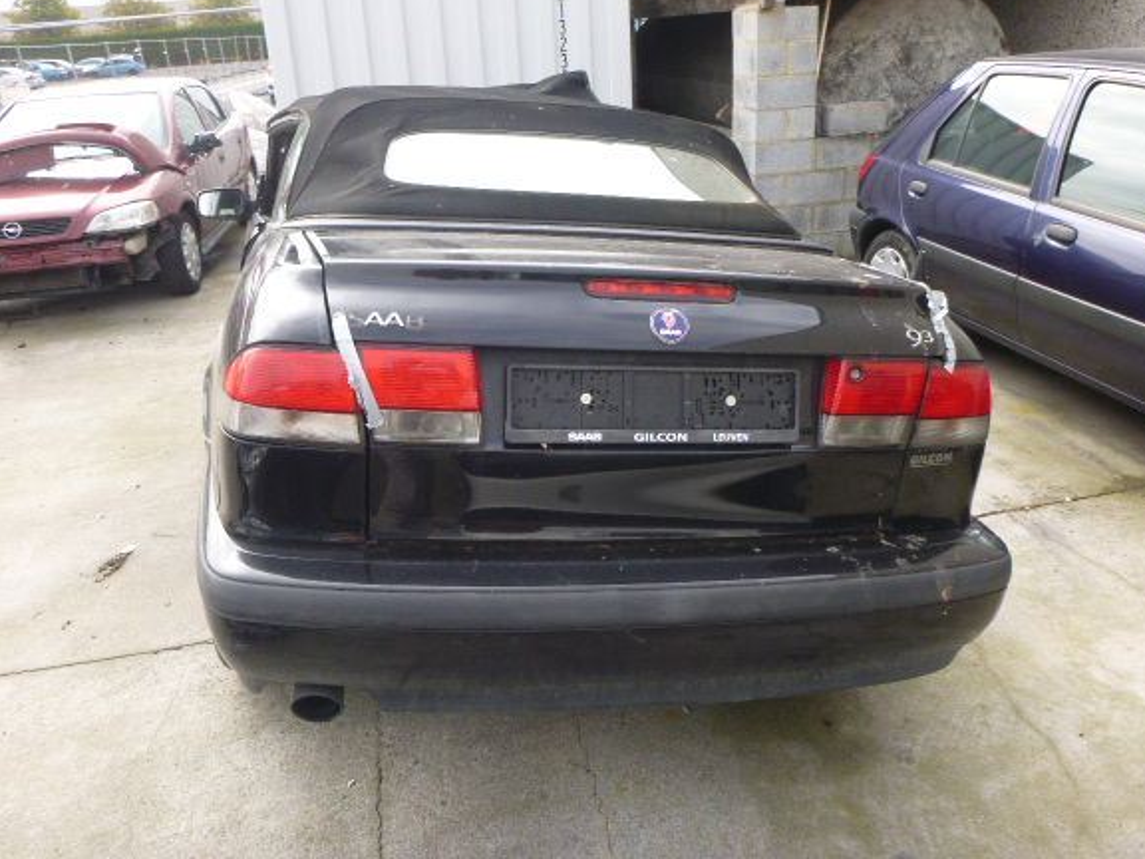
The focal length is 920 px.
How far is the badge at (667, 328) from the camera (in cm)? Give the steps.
Endpoints: (649, 326), (690, 326)
Real size: about 7.2 cm
Size in the image = 690 - 649 = 41 px
Depth = focal length * real size / size in the image = 920 * 7.2 / 41 = 161.6 cm
